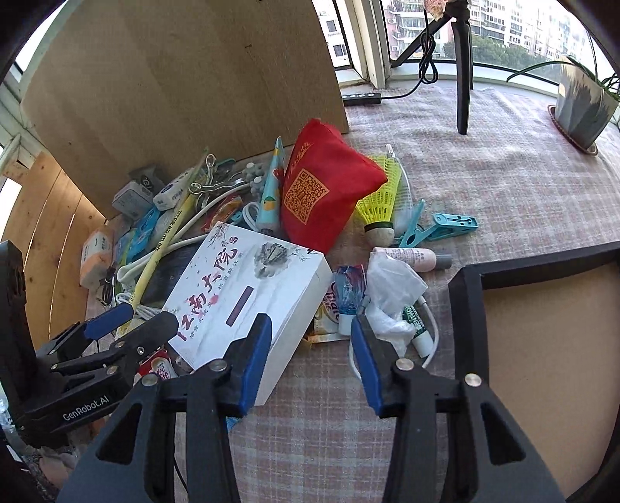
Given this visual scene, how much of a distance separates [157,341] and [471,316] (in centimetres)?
20.8

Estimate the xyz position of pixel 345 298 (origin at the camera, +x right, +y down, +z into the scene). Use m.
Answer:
(0.028, 0.032, 0.187)

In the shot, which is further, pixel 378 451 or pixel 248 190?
pixel 248 190

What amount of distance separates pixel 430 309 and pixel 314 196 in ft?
0.444

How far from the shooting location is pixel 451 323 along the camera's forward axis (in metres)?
0.174

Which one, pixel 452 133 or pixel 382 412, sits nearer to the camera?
pixel 382 412

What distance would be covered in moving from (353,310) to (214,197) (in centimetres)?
21.7

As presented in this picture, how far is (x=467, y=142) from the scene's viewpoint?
23.1 centimetres

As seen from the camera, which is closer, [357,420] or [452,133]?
[357,420]

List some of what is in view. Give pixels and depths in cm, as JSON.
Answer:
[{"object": "empty tray", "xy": [465, 310], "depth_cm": 14.1}]

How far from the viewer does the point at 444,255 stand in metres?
0.184

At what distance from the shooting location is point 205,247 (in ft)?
0.682

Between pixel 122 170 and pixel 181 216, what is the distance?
20.7 cm

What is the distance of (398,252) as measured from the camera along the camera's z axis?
0.594ft

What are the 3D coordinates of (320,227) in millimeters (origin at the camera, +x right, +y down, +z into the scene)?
(8, -24, 186)

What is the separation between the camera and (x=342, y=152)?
182mm

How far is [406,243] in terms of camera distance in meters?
0.198

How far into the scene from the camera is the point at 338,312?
19.2 cm
